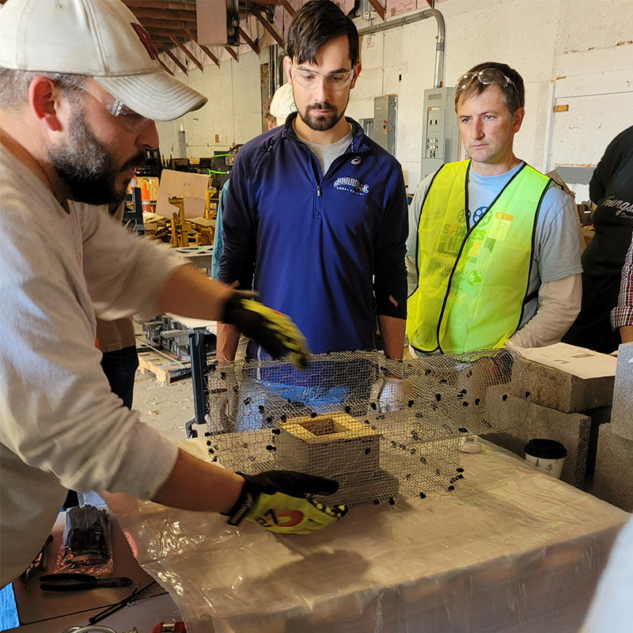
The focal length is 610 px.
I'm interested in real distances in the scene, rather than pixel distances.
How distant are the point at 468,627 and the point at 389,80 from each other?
22.1 ft

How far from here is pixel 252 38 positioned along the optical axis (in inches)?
384

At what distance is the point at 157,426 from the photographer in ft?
12.2

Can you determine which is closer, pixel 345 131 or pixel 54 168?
pixel 54 168

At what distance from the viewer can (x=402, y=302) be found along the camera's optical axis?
6.24ft

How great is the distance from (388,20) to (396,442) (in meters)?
6.42

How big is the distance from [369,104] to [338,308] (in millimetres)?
6201

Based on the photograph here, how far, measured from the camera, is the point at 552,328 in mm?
1799

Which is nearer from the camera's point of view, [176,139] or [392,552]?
[392,552]

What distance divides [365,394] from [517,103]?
3.47 ft

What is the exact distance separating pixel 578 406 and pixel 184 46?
497 inches

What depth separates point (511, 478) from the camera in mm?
1319

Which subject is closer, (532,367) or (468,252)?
(532,367)

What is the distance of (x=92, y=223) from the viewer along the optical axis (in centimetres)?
120

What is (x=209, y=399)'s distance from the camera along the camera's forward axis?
4.17 feet

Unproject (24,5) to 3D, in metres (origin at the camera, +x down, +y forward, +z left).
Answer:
(-0.44, 0.86, 0.41)

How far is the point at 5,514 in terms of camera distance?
0.90 meters

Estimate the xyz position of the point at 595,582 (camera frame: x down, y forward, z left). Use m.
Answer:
(0.49, 1.12, -0.51)

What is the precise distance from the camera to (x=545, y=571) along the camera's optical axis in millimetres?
1076

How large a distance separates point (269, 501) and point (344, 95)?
119 centimetres

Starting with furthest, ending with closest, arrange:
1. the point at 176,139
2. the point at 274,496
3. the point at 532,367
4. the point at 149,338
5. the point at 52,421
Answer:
the point at 176,139
the point at 149,338
the point at 532,367
the point at 274,496
the point at 52,421

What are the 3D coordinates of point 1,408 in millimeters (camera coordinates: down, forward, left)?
(119, 788, 408)

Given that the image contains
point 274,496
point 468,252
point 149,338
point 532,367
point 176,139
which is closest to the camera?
point 274,496
